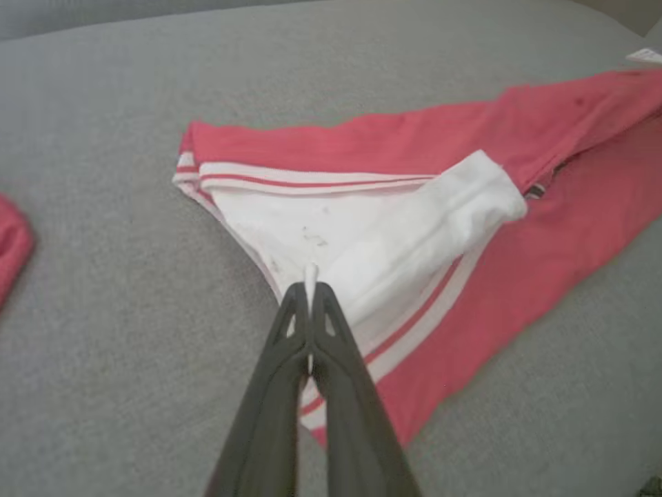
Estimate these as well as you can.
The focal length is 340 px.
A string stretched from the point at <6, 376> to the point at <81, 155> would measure 12 cm.
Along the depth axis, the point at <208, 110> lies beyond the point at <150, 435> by 9 cm.
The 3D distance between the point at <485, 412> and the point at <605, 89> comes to 25 cm.
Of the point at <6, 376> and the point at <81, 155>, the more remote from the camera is the point at <81, 155>.
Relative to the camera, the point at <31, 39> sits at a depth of 24 cm.
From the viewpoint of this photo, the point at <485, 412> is 17 cm away.
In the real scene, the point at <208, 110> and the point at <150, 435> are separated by 19 cm, point to point.
